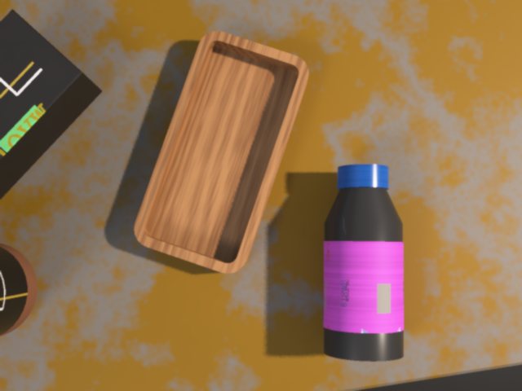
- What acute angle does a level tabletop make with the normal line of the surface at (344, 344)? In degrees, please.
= 54
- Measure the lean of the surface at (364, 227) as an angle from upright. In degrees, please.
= 83
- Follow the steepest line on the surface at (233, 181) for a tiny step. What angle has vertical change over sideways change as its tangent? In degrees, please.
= 0
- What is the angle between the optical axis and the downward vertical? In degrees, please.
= 5
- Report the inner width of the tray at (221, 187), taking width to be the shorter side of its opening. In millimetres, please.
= 58
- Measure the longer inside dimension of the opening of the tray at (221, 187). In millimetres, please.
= 127
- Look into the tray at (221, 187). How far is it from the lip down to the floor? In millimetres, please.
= 14
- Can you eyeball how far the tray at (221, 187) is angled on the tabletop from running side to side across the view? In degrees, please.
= 71
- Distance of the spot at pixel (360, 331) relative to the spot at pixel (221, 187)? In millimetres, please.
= 121
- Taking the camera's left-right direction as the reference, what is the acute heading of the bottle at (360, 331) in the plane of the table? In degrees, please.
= 89
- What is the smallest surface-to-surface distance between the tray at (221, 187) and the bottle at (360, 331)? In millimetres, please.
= 34
